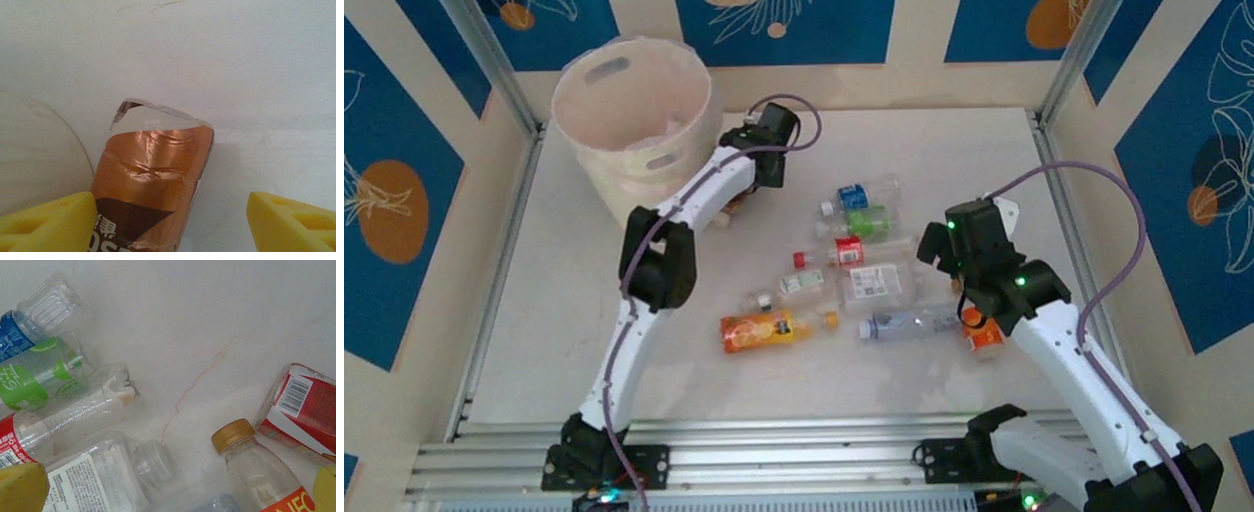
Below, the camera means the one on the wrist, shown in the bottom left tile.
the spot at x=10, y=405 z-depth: 277 mm
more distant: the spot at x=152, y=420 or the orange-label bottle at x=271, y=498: the spot at x=152, y=420
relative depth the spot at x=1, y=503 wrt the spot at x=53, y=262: -322 mm
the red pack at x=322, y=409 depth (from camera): 212 mm
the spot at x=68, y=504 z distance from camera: 238 mm
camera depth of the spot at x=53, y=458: 263 mm
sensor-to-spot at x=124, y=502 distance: 231 mm
